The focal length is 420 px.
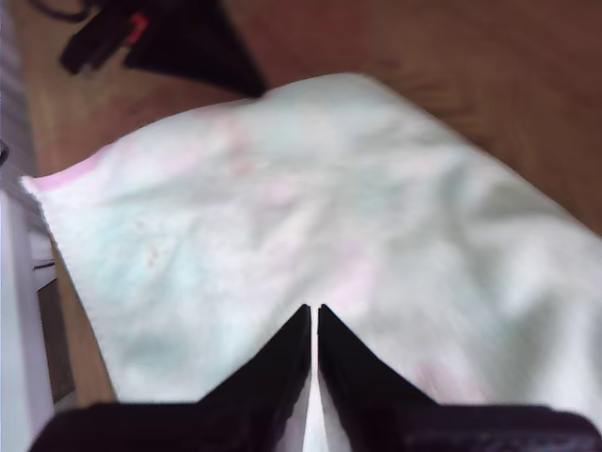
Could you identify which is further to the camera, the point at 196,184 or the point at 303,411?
the point at 196,184

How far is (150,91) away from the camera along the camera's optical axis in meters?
0.366

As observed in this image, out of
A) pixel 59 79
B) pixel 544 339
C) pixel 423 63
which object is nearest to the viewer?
pixel 544 339

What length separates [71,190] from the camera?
0.317 metres

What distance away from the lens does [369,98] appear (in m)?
0.283

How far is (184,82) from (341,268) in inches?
8.92

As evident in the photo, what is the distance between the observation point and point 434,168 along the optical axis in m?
0.243

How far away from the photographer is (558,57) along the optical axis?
0.823ft

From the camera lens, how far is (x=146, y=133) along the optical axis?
0.326 meters

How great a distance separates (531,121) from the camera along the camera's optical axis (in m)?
0.237

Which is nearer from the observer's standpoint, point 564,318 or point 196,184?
point 564,318

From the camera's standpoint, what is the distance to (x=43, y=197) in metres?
0.312

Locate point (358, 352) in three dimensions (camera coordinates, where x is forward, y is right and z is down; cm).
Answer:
(9.7, 1.2, 2.8)

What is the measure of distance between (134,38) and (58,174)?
14.1cm

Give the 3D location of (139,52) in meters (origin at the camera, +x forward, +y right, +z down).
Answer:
(0.244, -0.095, -0.100)

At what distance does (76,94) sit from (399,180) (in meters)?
0.325

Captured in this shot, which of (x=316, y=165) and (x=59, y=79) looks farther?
(x=59, y=79)

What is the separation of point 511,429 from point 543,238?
0.177 meters

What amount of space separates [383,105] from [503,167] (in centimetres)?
8.7

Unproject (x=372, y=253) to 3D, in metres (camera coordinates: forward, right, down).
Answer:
(0.229, 0.035, 0.014)

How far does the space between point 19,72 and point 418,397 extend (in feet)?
1.802

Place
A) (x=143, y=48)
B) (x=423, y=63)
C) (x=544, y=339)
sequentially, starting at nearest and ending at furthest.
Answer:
(x=544, y=339) < (x=143, y=48) < (x=423, y=63)

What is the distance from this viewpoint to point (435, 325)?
0.201 m
